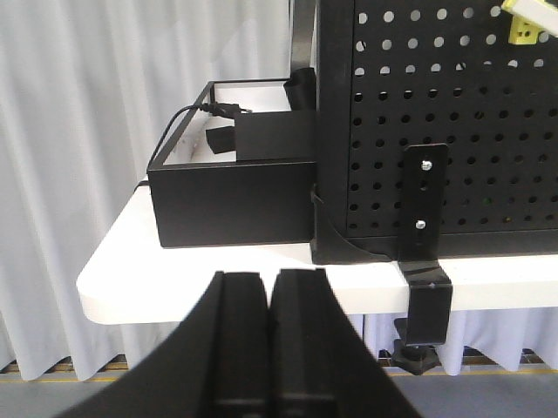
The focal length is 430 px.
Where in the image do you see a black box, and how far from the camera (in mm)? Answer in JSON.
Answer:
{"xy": [231, 186], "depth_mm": 344}

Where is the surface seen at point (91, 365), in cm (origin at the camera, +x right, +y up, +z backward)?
(-54.3, -53.6, -132.3)

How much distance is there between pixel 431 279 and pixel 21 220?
1.189 metres

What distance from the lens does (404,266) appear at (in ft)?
1.058

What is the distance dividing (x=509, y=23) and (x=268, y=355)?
270mm

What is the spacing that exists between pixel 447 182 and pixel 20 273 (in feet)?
4.130

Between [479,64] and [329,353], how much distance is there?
0.256m

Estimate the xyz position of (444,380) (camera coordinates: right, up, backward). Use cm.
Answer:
(51.5, -56.2, -127.3)

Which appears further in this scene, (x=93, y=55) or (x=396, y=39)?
(x=93, y=55)

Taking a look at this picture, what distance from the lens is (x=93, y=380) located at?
1.325 m

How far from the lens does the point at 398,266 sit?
12.87 inches

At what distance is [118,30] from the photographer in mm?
979

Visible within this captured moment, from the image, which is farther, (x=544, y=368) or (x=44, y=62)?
(x=544, y=368)

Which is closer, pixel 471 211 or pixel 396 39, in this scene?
pixel 396 39

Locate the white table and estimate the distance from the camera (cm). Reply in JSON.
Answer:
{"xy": [175, 279], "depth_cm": 33.0}

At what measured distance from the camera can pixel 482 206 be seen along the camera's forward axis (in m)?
0.314

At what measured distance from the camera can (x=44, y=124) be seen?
3.504 ft

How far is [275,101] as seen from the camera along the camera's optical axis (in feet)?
2.179

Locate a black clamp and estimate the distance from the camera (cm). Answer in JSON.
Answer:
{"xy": [425, 271], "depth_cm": 31.7}

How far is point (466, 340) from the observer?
1.307 m
